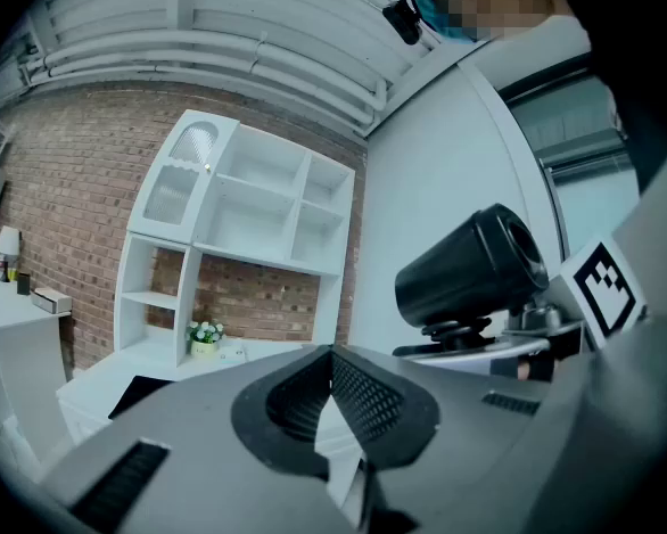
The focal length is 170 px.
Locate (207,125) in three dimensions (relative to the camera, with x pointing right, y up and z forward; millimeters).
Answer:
(-609, 682, 568)

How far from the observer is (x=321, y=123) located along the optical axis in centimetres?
126.9

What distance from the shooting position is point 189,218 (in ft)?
1.774

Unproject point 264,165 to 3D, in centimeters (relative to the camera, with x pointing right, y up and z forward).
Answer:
(-43.1, 63.4, 93.6)

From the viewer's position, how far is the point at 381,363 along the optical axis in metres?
0.085

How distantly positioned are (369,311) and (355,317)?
5.62 inches

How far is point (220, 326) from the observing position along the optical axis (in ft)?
2.314

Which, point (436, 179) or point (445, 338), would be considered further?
point (436, 179)

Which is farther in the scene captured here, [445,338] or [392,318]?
[392,318]

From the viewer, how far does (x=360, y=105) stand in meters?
1.101

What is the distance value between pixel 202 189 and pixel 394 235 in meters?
1.081

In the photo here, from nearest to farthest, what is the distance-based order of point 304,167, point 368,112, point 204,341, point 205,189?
point 205,189 → point 204,341 → point 304,167 → point 368,112

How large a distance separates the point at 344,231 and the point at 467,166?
2.578 ft

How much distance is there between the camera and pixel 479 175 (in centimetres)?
66.4

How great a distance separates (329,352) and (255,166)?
3.774 feet

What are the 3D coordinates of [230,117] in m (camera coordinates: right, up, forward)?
(-0.751, 1.088, 0.890)

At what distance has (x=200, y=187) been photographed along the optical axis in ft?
1.840

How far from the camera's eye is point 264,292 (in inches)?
38.63

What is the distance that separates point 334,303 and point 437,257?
820 mm

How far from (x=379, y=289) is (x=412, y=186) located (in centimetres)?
72.4

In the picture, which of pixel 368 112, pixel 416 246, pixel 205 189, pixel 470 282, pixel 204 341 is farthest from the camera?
pixel 368 112

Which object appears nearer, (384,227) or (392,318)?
(392,318)

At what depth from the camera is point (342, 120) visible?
3.870 feet
